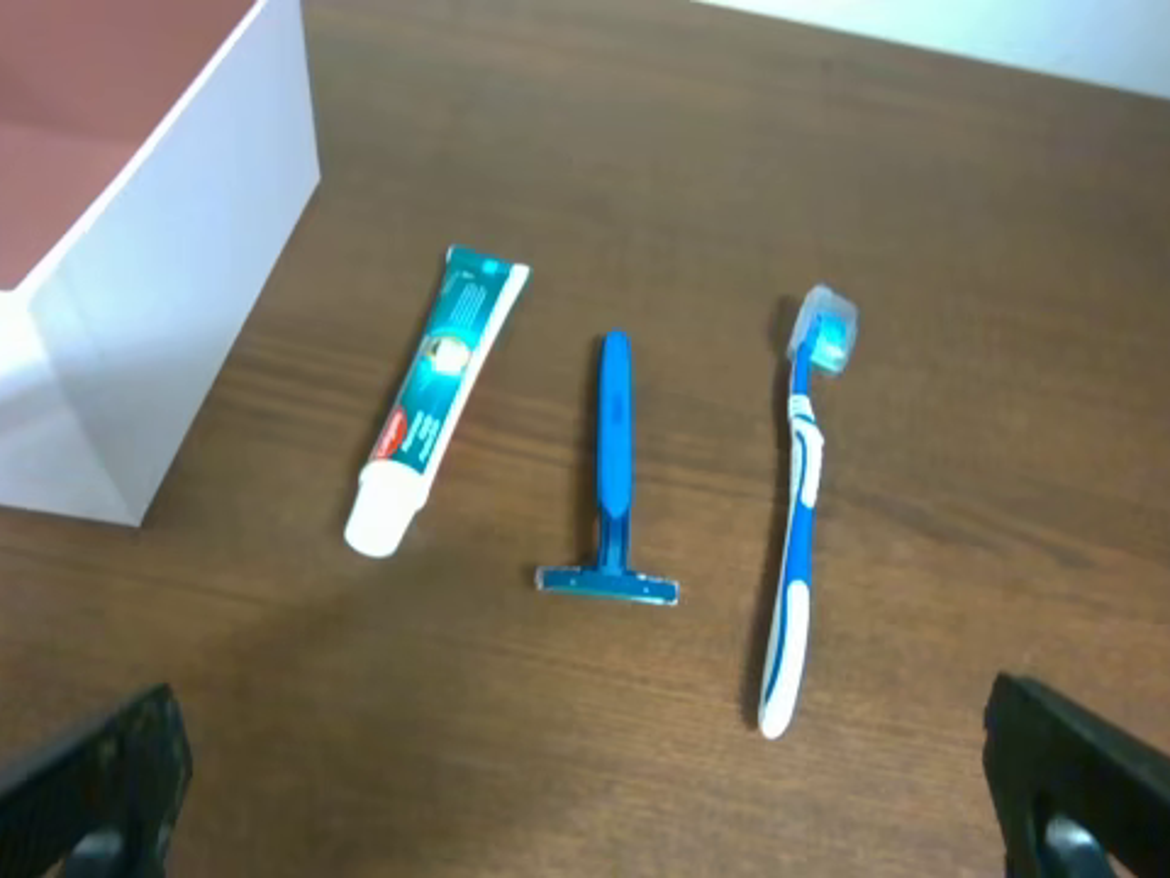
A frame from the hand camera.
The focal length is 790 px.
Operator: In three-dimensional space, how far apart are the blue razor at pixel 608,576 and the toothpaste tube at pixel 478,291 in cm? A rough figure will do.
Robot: 13
